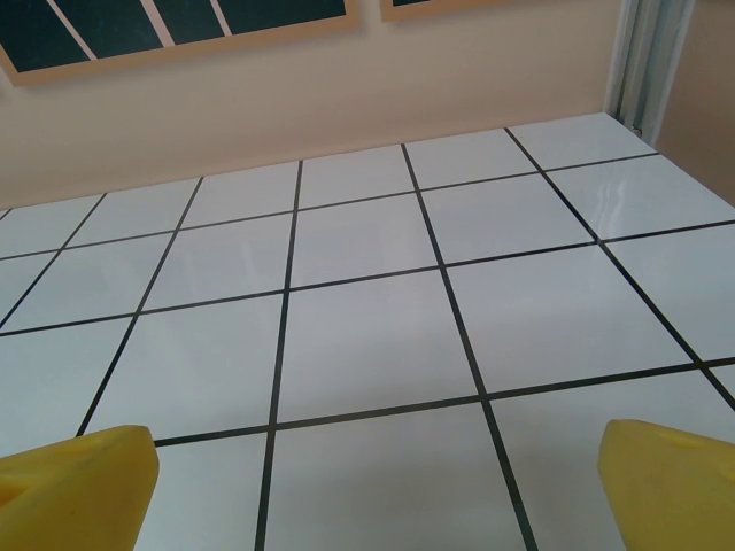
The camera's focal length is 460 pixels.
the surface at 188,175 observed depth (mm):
472
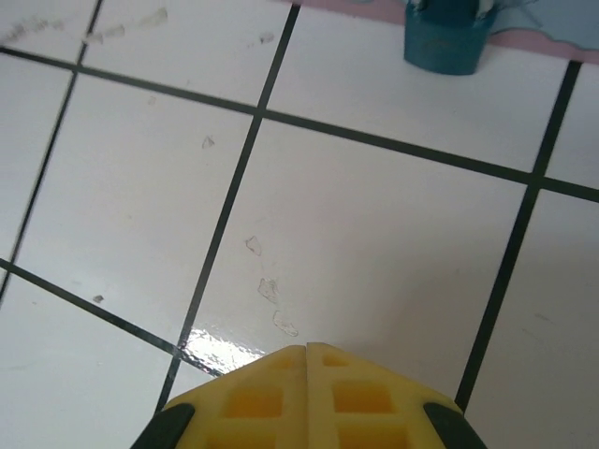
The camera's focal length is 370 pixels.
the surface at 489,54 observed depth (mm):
123
